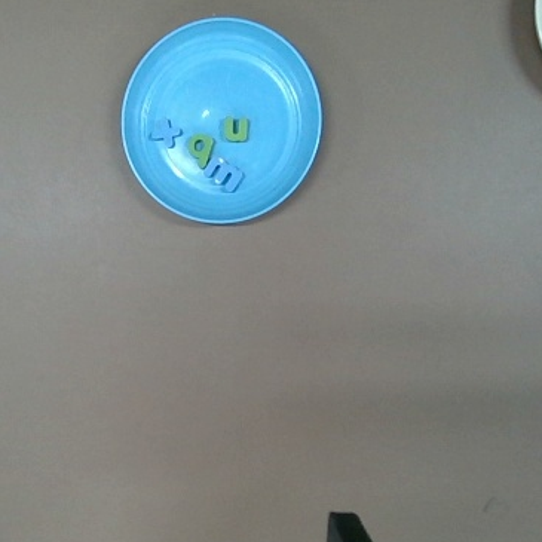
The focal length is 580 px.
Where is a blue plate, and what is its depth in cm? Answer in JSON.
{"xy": [223, 98], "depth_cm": 58.5}
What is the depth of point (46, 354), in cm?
64.1
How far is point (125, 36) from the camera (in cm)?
59.0
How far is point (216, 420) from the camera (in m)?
0.64
